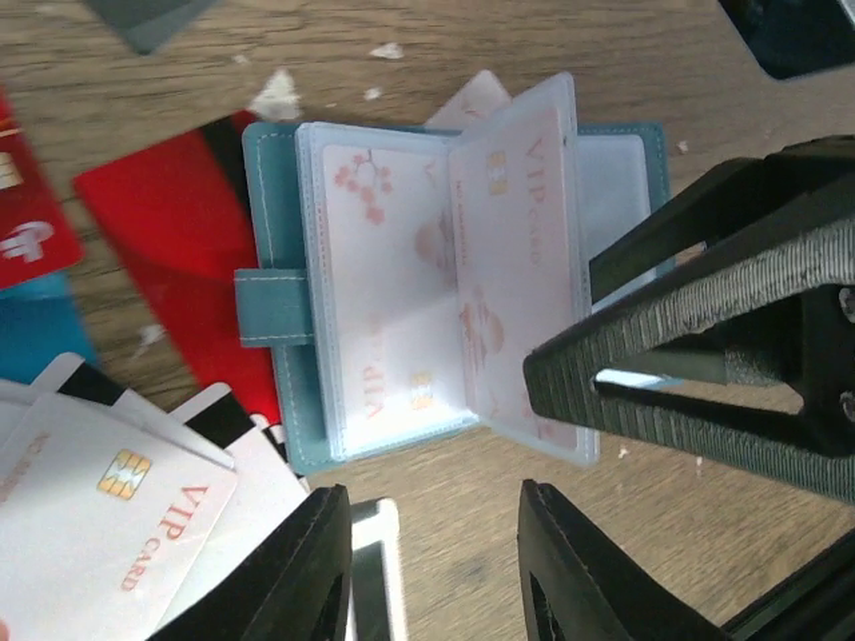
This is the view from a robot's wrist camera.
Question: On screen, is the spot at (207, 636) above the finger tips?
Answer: No.

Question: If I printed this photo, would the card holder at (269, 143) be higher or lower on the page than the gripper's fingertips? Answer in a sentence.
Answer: In the photo, the card holder at (269, 143) appears higher than the gripper's fingertips.

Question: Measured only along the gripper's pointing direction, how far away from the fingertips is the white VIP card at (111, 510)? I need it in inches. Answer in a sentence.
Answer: I'd say 1.2 inches.

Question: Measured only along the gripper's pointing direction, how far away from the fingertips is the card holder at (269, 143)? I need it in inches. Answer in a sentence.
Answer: I'd say 3.4 inches.

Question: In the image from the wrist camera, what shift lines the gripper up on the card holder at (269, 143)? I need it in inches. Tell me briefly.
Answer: Roughly 1.9 inches left and 2.2 inches up.

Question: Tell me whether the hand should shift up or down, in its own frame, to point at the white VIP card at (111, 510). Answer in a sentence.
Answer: It's down in the gripper's frame.

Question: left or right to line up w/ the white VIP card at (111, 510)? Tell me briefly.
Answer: Going by the photo, left.

